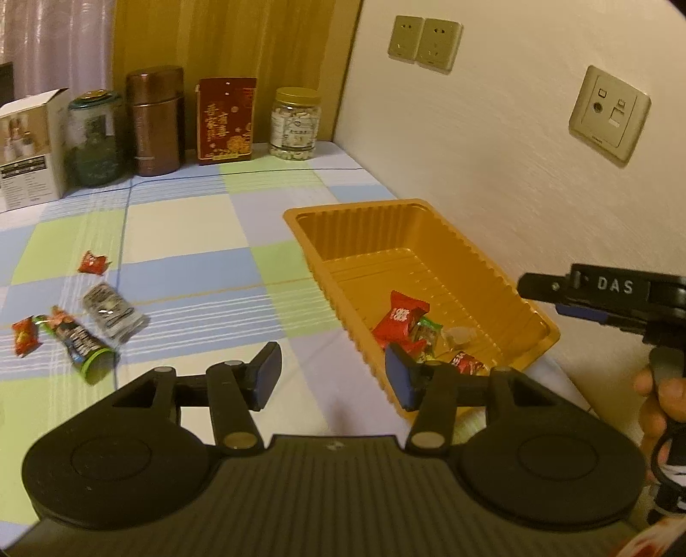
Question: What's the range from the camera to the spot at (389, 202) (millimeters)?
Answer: about 409 mm

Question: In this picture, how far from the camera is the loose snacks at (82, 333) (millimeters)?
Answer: about 234 mm

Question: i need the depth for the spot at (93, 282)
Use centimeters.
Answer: about 30.3 cm

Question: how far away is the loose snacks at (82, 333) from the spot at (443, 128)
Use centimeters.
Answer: about 54.1 cm

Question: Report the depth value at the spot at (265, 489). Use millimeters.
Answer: about 46 mm

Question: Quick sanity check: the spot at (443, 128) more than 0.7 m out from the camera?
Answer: no

